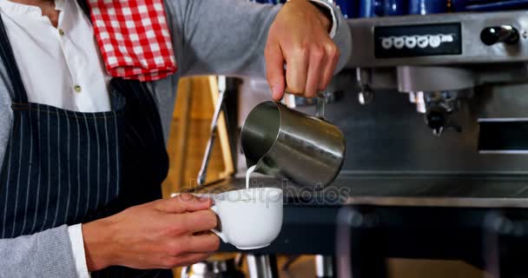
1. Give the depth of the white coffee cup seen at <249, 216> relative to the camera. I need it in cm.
about 119.4cm
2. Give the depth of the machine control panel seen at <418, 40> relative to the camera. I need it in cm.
about 172.3cm
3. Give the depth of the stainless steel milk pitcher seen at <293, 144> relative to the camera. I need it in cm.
about 128.4cm
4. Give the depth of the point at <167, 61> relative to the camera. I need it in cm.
about 153.1cm
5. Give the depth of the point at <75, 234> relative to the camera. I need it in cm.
about 125.6cm
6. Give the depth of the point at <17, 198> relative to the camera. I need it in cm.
about 135.2cm
